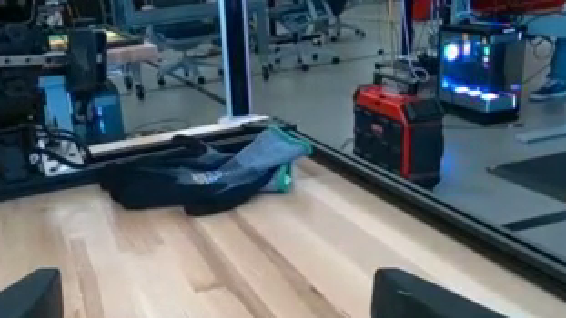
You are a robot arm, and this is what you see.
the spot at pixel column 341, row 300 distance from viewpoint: 17 inches
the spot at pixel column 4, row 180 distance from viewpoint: 27 inches
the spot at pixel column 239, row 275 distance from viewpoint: 18 inches
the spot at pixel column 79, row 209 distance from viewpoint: 25 inches
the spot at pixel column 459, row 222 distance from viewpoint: 21 inches
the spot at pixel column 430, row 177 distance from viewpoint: 107 inches
